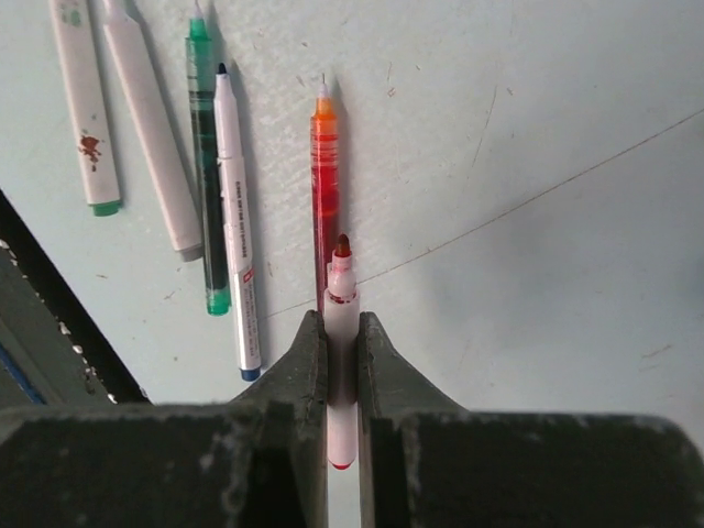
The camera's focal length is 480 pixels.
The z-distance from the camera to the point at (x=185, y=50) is 6.8 inches.
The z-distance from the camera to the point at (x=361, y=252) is 7.1 inches.
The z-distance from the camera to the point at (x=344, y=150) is 6.6 inches.
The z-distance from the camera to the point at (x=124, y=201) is 8.2 inches.
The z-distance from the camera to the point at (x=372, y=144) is 6.5 inches.
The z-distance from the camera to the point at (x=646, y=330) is 6.2 inches.
